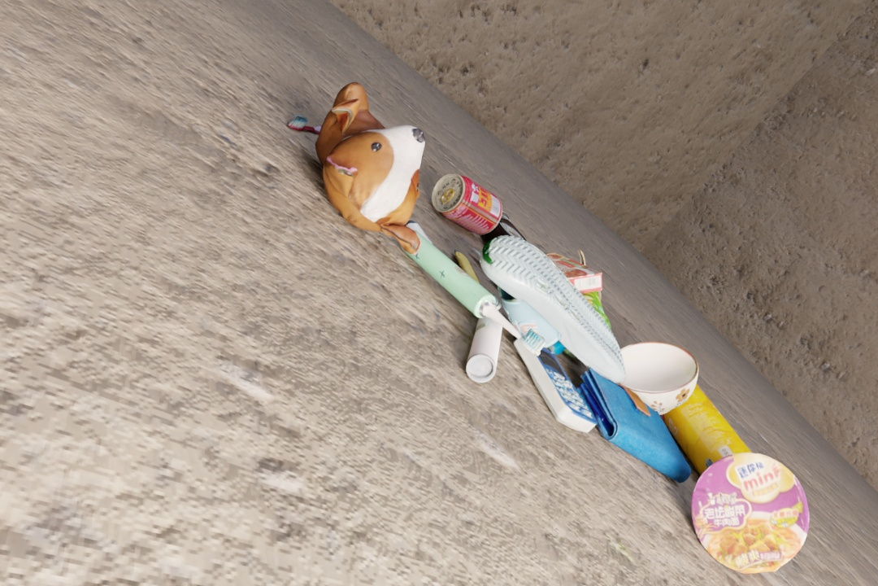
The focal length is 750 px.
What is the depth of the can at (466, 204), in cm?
109.8
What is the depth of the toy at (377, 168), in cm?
77.2
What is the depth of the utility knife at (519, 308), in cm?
95.7
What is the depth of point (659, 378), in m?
0.937
